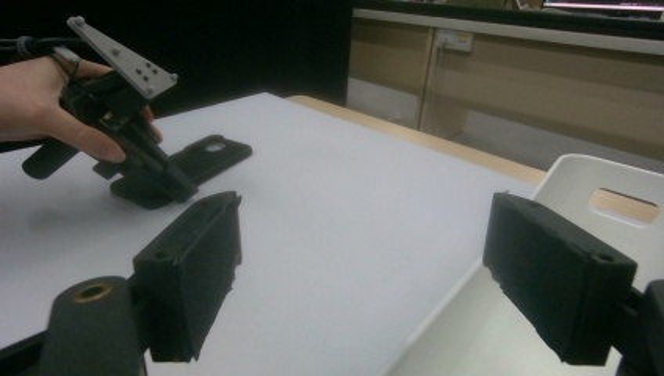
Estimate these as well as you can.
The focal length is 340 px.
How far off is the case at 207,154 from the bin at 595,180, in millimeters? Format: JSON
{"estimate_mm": 414}
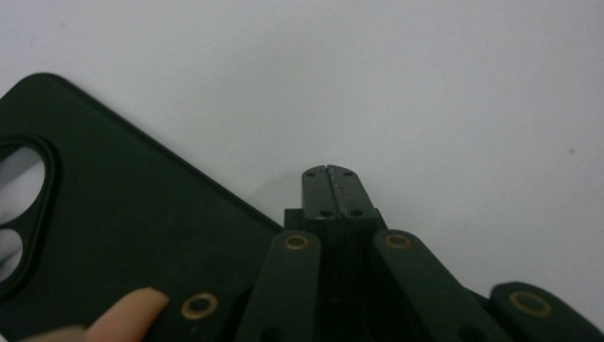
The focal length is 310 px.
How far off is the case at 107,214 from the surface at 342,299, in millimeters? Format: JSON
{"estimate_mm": 92}
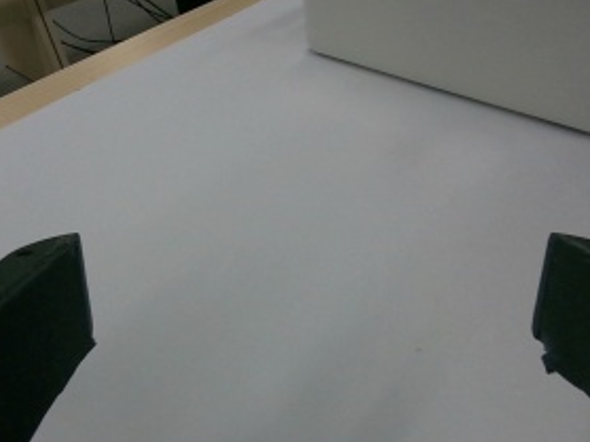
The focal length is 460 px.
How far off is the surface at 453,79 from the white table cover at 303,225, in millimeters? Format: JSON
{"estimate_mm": 182}
